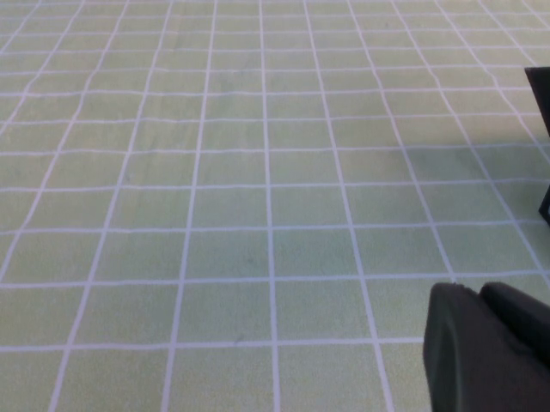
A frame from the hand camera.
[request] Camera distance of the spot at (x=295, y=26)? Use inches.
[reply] Around 21.1 in.
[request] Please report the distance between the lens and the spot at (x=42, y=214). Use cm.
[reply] Around 32.0 cm.
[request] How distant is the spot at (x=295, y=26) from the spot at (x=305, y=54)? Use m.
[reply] Around 0.066 m.
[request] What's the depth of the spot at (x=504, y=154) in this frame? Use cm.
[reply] Around 37.0 cm.
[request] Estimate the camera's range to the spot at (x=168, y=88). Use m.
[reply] Around 0.436 m.
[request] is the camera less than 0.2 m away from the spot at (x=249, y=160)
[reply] No.
